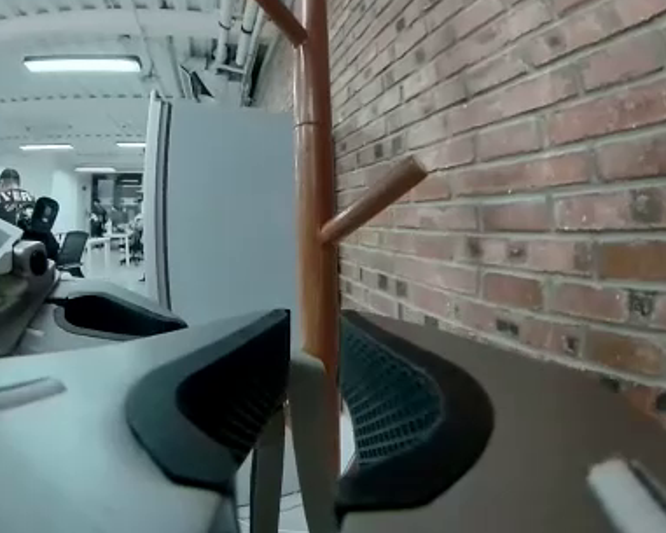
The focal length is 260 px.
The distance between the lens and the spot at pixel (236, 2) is 41.0 inches.
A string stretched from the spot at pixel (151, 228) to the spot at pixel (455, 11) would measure 34.5 inches.
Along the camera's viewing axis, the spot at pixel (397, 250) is 25.0 inches out.
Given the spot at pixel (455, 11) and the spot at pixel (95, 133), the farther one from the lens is the spot at pixel (95, 133).
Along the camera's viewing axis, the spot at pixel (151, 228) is 24.5 inches out.
